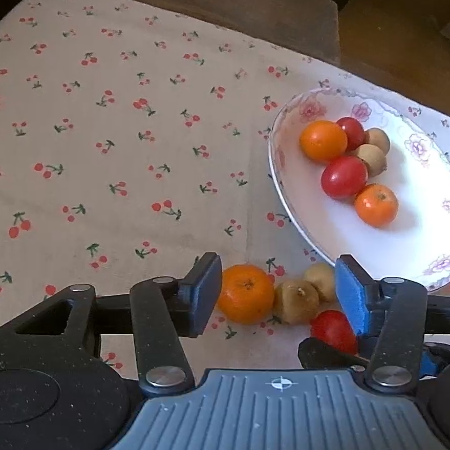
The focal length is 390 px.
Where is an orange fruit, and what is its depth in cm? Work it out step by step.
Pixel: (246, 296)
Opposite edges: (242, 323), (251, 265)
Span in the image = sqrt((251 - 242)**2 + (323 - 265)**2) = 59 px
Physical span ~ 3.3 cm
Depth = focal length * physical span / span in the image = 390 * 3.3 / 59 = 21.8 cm
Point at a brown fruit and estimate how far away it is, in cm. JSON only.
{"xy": [295, 296], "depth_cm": 21.3}
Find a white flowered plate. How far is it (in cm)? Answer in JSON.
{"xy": [425, 245], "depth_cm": 29.9}
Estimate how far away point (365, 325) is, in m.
0.100
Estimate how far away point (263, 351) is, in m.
0.212
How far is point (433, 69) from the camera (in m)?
1.090
